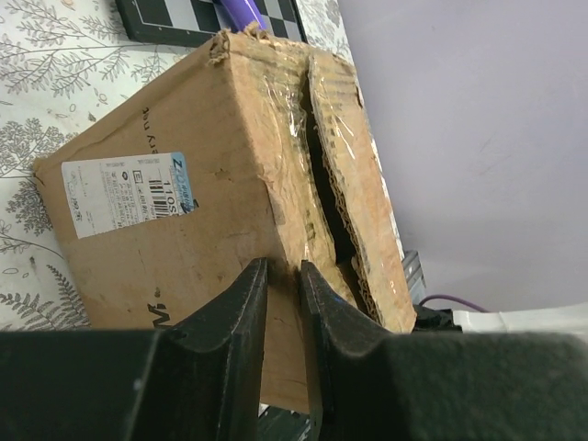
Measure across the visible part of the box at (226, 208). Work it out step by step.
True span ~ 15.7 cm
Endpoints: (172, 67), (303, 410)
Apparent span = sqrt((303 - 172)**2 + (410 - 67)**2) = 367 px
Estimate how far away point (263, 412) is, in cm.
40.7
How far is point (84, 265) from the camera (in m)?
0.252
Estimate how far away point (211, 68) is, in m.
0.133
